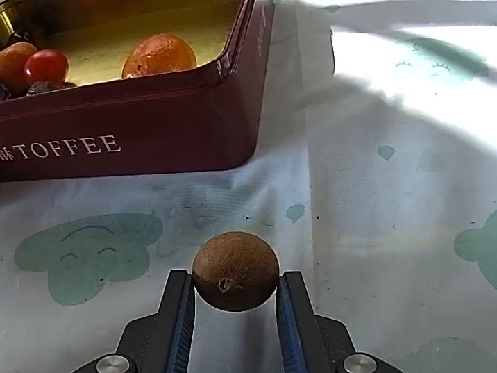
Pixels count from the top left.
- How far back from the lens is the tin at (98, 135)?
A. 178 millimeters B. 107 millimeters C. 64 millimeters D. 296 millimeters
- A
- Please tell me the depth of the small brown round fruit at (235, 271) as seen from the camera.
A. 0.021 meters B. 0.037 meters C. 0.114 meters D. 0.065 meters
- C
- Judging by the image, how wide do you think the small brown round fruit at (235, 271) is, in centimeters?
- 2.5 centimeters
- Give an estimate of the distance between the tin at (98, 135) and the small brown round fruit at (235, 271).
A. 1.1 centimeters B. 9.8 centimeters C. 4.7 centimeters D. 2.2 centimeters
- B
